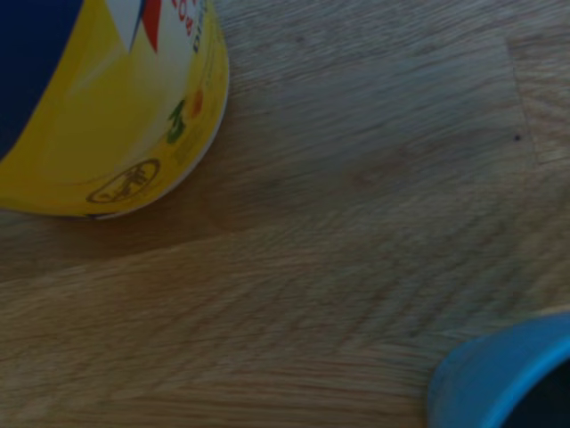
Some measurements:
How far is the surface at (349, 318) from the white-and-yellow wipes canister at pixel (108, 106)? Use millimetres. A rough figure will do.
Approx. 117 mm
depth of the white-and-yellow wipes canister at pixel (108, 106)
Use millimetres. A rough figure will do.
Approx. 119 mm
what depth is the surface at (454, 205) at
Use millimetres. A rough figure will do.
Approx. 198 mm
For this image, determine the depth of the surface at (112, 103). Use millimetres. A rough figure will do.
Approx. 120 mm
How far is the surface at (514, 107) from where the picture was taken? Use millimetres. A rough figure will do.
Approx. 200 mm
